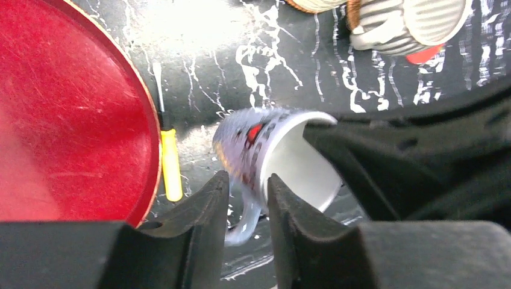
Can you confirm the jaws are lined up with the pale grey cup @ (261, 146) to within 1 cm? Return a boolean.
false
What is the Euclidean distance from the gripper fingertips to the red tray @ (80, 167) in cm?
approx. 20.2 cm
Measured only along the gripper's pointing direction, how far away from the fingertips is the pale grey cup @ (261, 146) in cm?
approx. 0.8 cm
